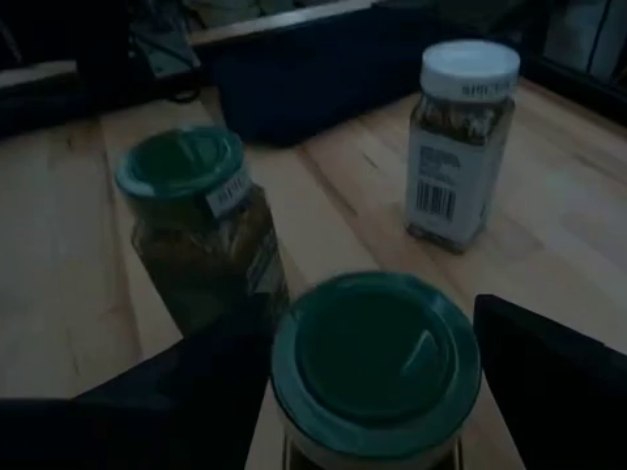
With 12 o'clock as straight ahead, which is closer to the direction of the green-lidded spice jar seen at (204,235) for a viewer in front of the camera looking back at it: 3 o'clock or 9 o'clock? -> 3 o'clock
Suppose a robot labels objects in order along a horizontal pass, and the green-lidded spice jar seen at (204,235) gets an earlier label than the tan-lidded spice jar seen at (460,119). Did it start at the right or left? -> left
